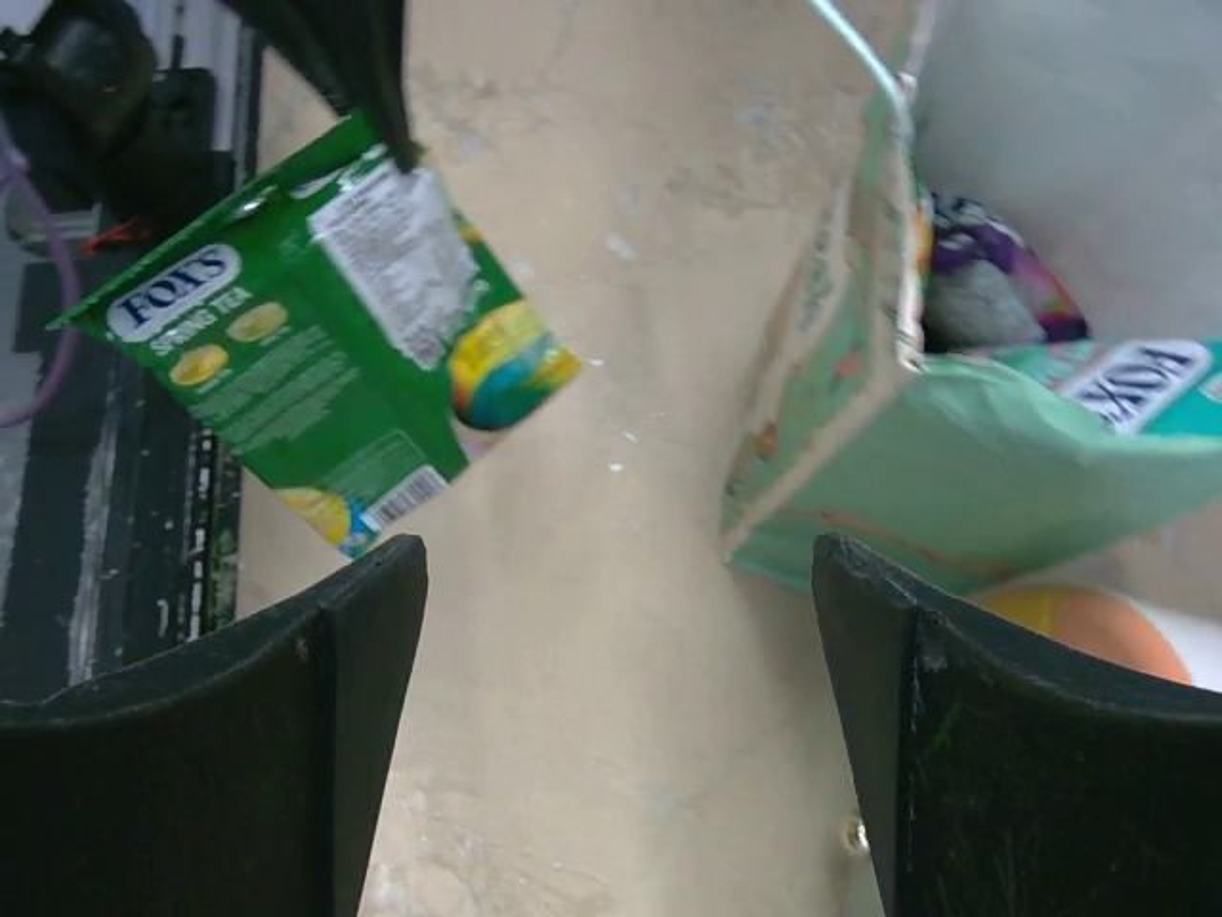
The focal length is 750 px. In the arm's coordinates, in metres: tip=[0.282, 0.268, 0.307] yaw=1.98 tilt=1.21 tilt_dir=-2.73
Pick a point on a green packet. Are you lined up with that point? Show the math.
Green packet: at (333, 319)
Where the gripper would land if lowered vertically: (617, 655)
Offset right in the picture ≈ -0.099 m
Offset up in the picture ≈ 0.099 m
Picture right, in the arm's axes = (cos(yaw), sin(yaw)) = (cos(1.98), sin(1.98)) = (-0.398, 0.917)
Picture up, in the arm's axes = (-sin(yaw), cos(yaw)) = (-0.917, -0.398)
Move = offset right × picture right + offset up × picture up = -0.099 × (-0.398, 0.917) + 0.099 × (-0.917, -0.398) = (-0.051, -0.130) m
New position = tip + move = (0.282, 0.268) + (-0.051, -0.130) = (0.231, 0.138) m
Distance to move = √((-0.051)² + (-0.130)²) = 0.140 m
Lined up (within 0.02 m)? 0.140 ≥ 0.02, so no
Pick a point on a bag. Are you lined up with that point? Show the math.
Bag: at (986, 469)
Where the gripper would land if lowered vertically: (617, 655)
Offset right in the picture ≈ 0.112 m
Offset up in the picture ≈ 0.039 m
Picture right, in the arm's axes = (cos(yaw), sin(yaw)) = (cos(1.98), sin(1.98)) = (-0.398, 0.917)
Picture up, in the arm's axes = (-sin(yaw), cos(yaw)) = (-0.917, -0.398)
Move = offset right × picture right + offset up × picture up = 0.112 × (-0.398, 0.917) + 0.039 × (-0.917, -0.398) = (-0.080, 0.087) m
New position = tip + move = (0.282, 0.268) + (-0.080, 0.087) = (0.202, 0.355) m
Distance to move = √((-0.080)² + 0.087²) = 0.118 m
Lined up (within 0.02 m)? 0.118 ≥ 0.02, so no
